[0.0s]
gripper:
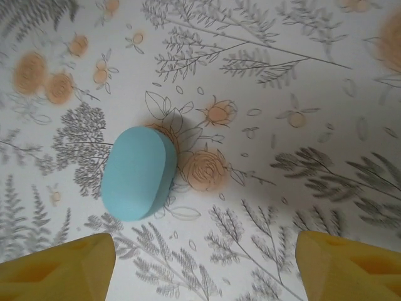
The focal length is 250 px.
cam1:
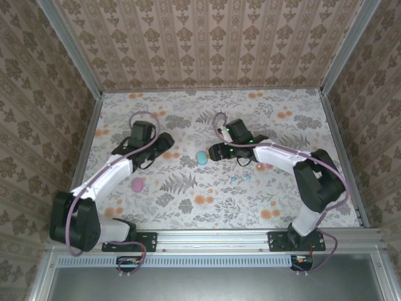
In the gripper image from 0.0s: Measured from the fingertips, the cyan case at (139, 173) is 0.07 m away.
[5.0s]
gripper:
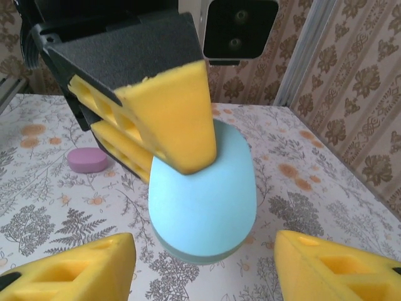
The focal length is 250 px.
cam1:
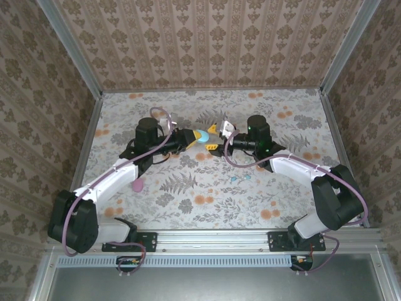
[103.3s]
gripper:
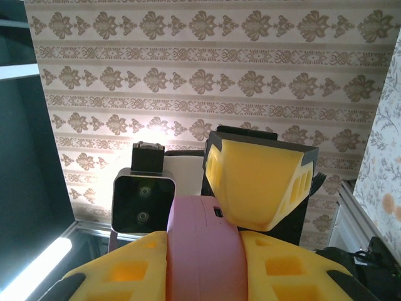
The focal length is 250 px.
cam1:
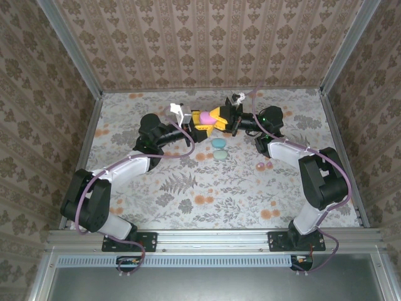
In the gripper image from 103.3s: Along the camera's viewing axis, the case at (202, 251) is 0.07 m out.
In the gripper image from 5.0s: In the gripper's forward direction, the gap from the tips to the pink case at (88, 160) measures 0.27 m.
